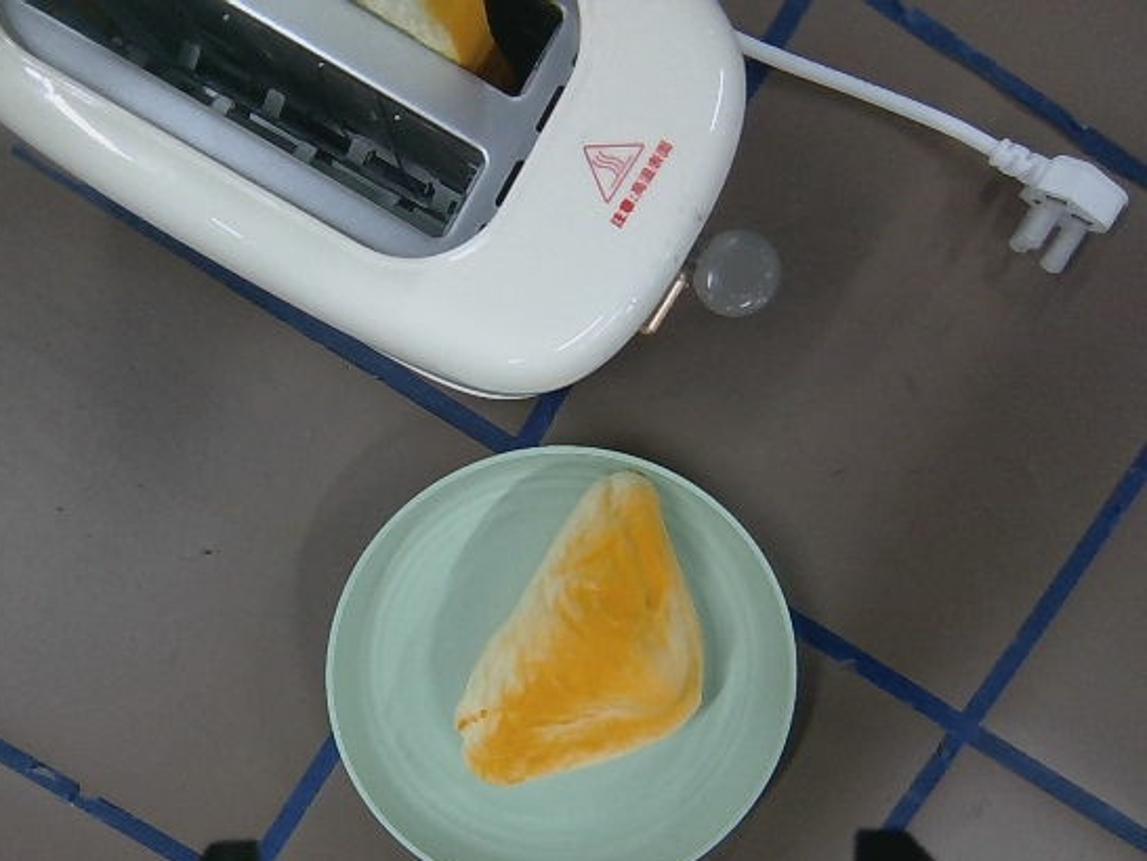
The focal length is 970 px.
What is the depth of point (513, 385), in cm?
27.3
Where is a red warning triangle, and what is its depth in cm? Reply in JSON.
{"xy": [612, 162], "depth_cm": 25.5}
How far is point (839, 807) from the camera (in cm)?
44.1
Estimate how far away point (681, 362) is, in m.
0.417
